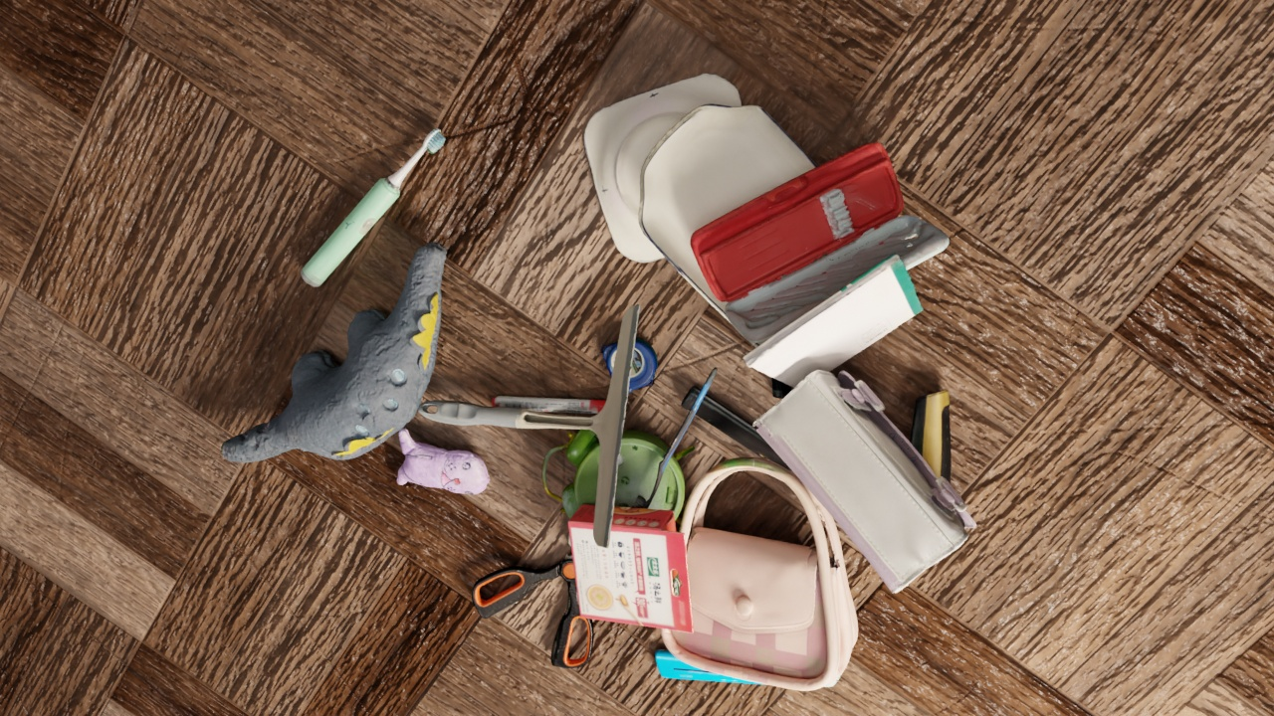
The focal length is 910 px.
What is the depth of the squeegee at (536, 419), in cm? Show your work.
Edges: (634, 305), (604, 546)
Actual span parallel to the image plane ≈ 25.8 cm
Span in pixels = √((634 − 604)² + (546 − 305)²) = 243 px
Depth = focal length × actual span / span in pixels = 910 × 25.8 / 243 = 96.6 cm
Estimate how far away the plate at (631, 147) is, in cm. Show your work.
Edges: (715, 74), (623, 256)
Actual span parallel to the image plane ≈ 20.0 cm
Span in pixels = √((715 − 623)² + (256 − 74)²) = 204 px
Depth = focal length × actual span / span in pixels = 910 × 20.0 / 204 = 89.2 cm
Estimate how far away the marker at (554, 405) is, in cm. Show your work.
Edges: (492, 403), (603, 407)
Actual span parallel to the image plane ≈ 12.1 cm
Span in pixels = √((603 − 492)² + (407 − 403)²) = 111 px
Depth = focal length × actual span / span in pixels = 910 × 12.1 / 111 = 99.2 cm
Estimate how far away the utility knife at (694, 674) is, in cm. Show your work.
Edges: (658, 649), (758, 684)
Actual span parallel to the image plane ≈ 12.2 cm
Span in pixels = √((758 − 658)² + (684 − 649)²) = 106 px
Depth = focal length × actual span / span in pixels = 910 × 12.2 / 106 = 104.7 cm
